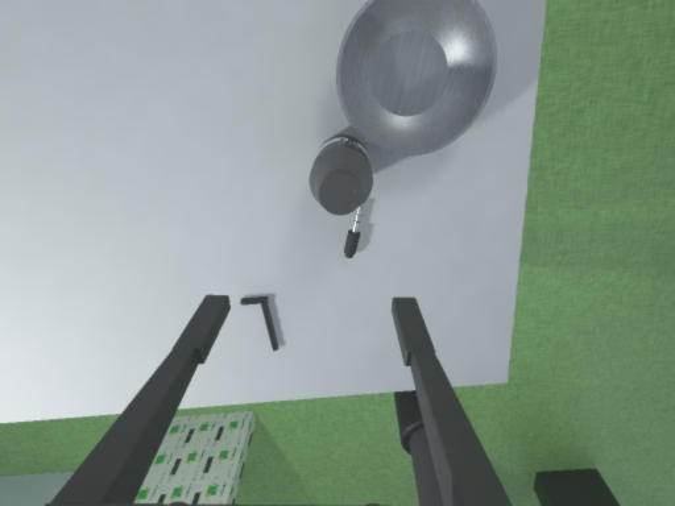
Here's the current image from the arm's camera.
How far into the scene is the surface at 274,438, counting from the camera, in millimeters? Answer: approx. 1539 millimetres
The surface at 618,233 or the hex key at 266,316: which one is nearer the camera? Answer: the hex key at 266,316
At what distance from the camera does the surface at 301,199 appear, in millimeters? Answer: approx. 356 millimetres
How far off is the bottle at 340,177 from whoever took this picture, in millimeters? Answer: approx. 235 millimetres
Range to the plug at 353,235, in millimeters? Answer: approx. 357 millimetres
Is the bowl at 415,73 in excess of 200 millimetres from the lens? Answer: yes
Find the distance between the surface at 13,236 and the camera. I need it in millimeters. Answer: approx. 383 millimetres
